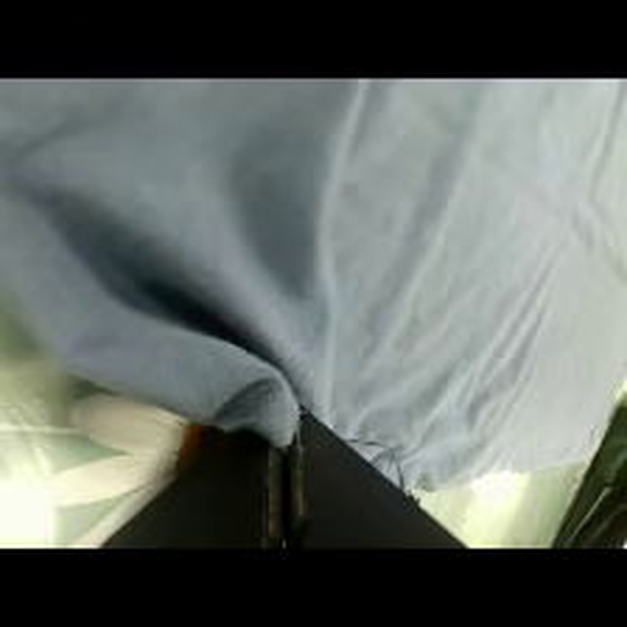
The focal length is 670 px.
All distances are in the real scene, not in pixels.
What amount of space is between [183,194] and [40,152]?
0.122 ft

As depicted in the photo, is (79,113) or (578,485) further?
(578,485)

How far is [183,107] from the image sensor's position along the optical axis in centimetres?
15.5

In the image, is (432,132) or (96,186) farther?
(432,132)

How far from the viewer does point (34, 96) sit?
0.128 meters

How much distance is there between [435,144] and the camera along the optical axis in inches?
9.58

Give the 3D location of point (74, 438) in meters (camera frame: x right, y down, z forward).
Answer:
(-0.054, 0.028, 0.166)

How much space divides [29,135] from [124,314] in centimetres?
4.4

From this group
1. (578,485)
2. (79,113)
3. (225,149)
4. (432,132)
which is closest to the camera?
(79,113)

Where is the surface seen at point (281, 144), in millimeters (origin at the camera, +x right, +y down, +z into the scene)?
(-3, -49, 183)

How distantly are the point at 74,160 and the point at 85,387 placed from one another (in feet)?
0.180

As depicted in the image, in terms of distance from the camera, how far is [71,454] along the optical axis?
167 millimetres

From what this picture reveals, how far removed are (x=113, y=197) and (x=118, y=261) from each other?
16 mm

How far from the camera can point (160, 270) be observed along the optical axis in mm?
159

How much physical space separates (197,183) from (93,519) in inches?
3.69

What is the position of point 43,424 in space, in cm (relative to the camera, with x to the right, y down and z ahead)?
(-5.8, 2.3, 15.8)

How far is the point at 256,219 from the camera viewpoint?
0.186 m

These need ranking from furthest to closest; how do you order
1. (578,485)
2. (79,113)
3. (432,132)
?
(578,485)
(432,132)
(79,113)

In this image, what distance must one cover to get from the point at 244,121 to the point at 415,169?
8.8cm

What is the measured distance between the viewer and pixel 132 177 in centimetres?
14.9

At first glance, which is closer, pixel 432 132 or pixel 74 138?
pixel 74 138

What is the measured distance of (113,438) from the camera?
0.174 meters

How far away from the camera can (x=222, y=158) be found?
6.73 inches
